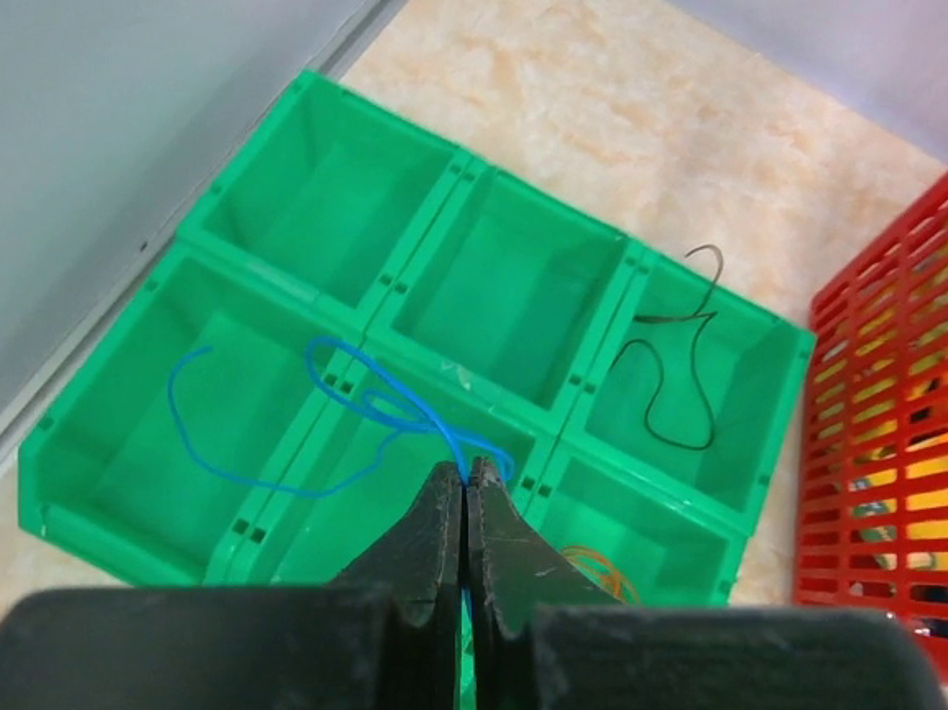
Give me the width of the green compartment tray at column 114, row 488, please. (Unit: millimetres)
117 millimetres.
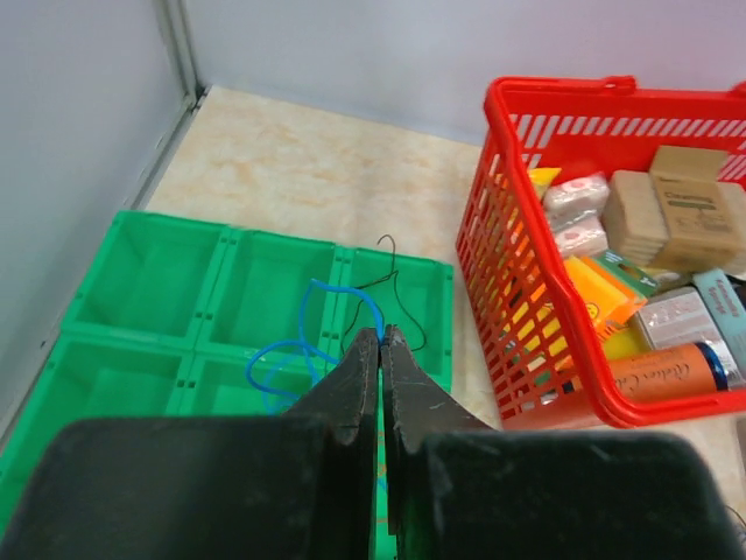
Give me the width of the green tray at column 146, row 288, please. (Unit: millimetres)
119 millimetres.
